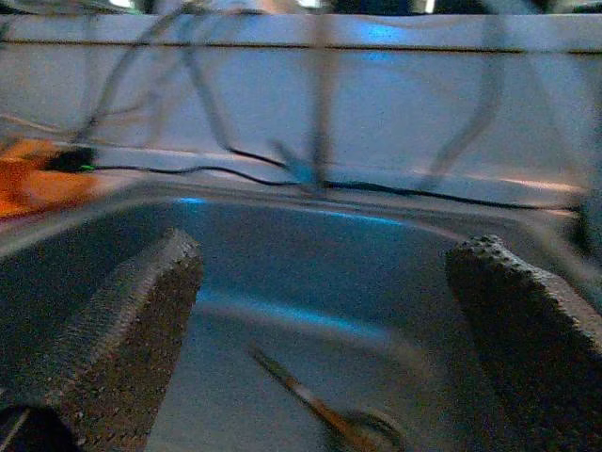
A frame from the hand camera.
Prompt: Depth estimate for the surface at (557, 259), please.
Response: 15.0 inches

Prompt: I'm checking: the surface at (380, 390) further than 44 inches from the camera?
Response: no

Prompt: Determine whether the surface at (401, 69) is positioned farther from the camera than the surface at (402, 432).
Response: yes

Prompt: Which is further into the scene, the surface at (174, 331) or the surface at (325, 210)?
Response: the surface at (325, 210)

